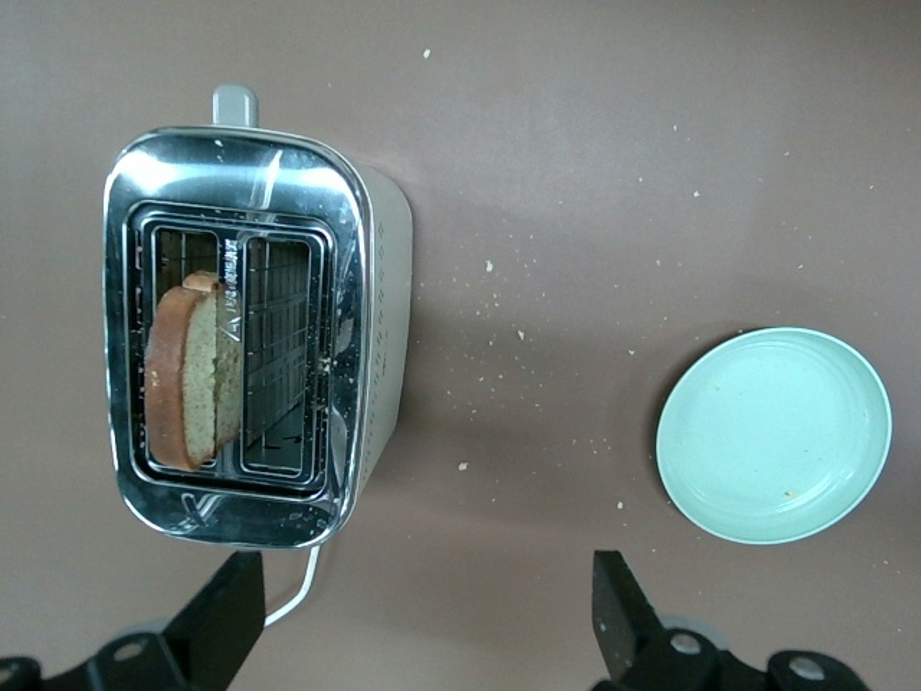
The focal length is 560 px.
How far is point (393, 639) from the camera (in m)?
0.565
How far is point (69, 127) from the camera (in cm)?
47.0
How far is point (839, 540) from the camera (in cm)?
52.0
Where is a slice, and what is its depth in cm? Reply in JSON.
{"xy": [193, 396], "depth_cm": 28.9}
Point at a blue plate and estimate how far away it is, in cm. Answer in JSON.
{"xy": [772, 445], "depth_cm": 50.0}
